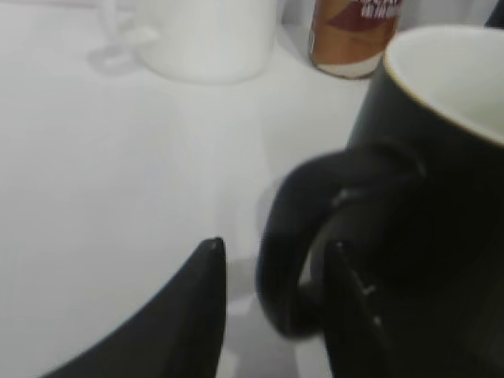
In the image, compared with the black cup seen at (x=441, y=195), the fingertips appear lower.
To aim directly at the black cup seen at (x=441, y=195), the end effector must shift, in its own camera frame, up.
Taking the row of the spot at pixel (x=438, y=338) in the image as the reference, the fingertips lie above it.
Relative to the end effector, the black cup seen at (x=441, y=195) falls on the right.
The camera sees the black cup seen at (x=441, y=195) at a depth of 9.9 cm.
